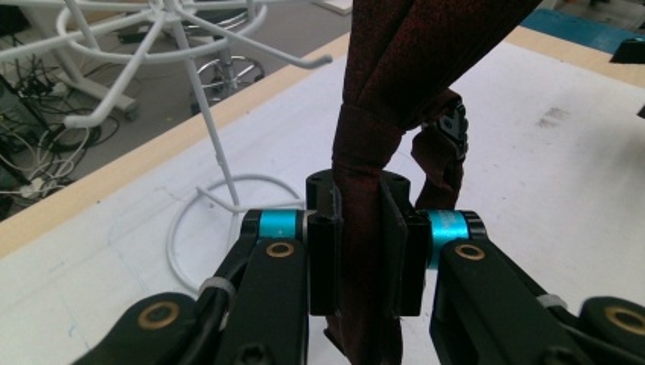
hey which is further back, pixel 600,326 or pixel 496,50
Use a full sentence. Answer: Between pixel 600,326 and pixel 496,50, the one lying at greater depth is pixel 496,50.
I need to know: is pixel 239,131 nearer the camera than pixel 540,263 is? (Y/N) Answer: N
Determine whether pixel 548,165 is positioned farther from the camera than pixel 165,76. (Y/N) Answer: N
